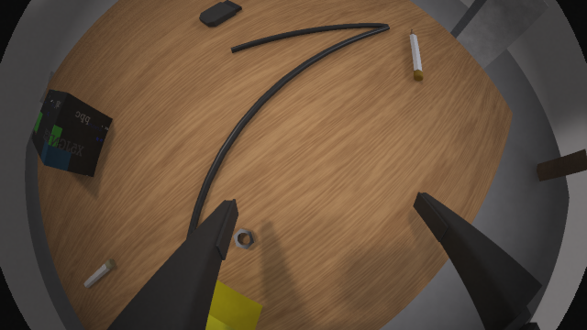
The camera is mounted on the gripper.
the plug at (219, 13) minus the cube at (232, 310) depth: 68 mm
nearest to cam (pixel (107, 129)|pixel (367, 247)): Pixel (367, 247)
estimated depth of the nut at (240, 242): 121 mm
